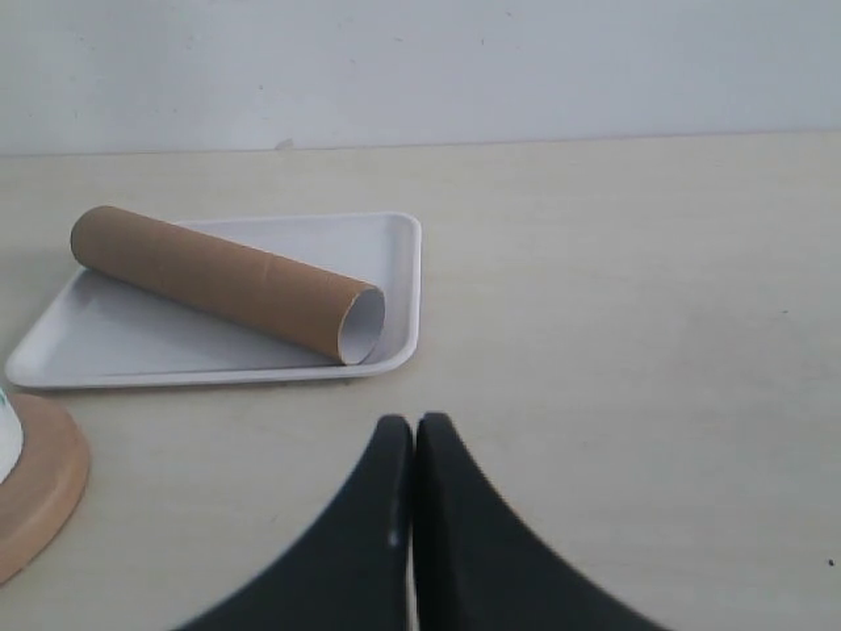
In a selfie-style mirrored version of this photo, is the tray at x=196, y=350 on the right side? Yes
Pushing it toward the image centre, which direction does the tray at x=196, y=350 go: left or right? Right
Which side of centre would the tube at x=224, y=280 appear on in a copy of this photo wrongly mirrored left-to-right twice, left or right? Left
